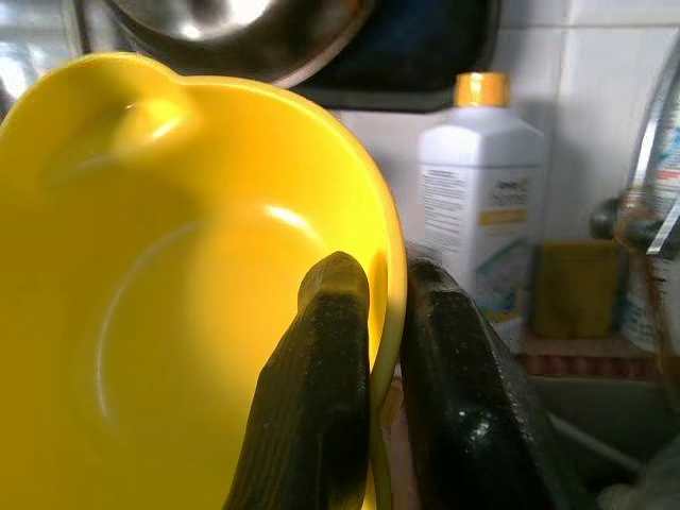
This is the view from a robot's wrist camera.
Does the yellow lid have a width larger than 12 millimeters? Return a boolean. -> True
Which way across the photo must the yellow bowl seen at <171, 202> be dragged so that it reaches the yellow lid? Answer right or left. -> Right.
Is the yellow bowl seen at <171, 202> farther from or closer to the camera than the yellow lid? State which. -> Closer.
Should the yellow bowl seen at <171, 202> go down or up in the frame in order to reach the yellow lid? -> Up.
